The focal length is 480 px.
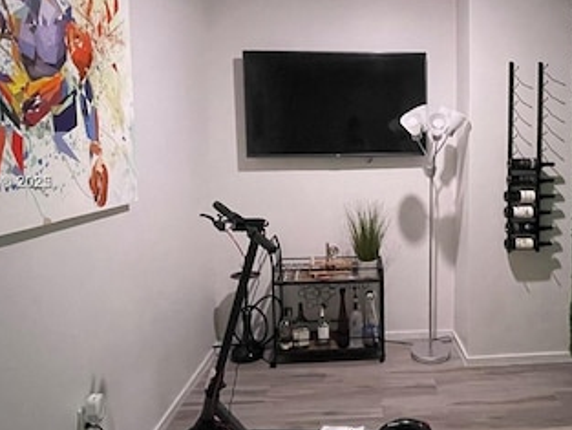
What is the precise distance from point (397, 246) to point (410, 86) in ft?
3.70

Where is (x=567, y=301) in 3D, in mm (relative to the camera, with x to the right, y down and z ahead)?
(1810, 560, 2759)

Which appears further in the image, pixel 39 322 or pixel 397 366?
pixel 397 366

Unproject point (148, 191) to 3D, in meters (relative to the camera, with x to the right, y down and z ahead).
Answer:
(-0.61, -0.13, 2.52)

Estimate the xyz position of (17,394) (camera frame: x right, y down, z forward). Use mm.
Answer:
(-718, 497, 1621)

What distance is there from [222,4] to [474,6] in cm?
167

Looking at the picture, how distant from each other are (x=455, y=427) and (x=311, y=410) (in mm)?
768

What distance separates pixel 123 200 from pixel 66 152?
43 cm

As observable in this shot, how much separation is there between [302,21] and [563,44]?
67.7 inches

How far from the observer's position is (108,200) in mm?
2043

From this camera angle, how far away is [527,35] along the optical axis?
2576 millimetres

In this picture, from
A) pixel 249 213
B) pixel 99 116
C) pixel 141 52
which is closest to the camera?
pixel 99 116

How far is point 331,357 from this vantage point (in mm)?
3220

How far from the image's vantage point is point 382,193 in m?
3.30

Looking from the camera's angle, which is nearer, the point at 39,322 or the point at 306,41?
the point at 39,322

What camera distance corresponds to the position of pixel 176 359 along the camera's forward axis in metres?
2.86

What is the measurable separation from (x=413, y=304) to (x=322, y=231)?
0.86 metres

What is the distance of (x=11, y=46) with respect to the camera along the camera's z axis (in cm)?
150

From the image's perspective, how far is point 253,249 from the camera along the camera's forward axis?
219 cm

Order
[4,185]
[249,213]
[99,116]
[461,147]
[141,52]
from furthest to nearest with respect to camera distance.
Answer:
[249,213]
[461,147]
[141,52]
[99,116]
[4,185]

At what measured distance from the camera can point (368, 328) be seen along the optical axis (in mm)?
3400

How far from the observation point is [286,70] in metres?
3.21

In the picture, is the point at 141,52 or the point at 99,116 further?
the point at 141,52
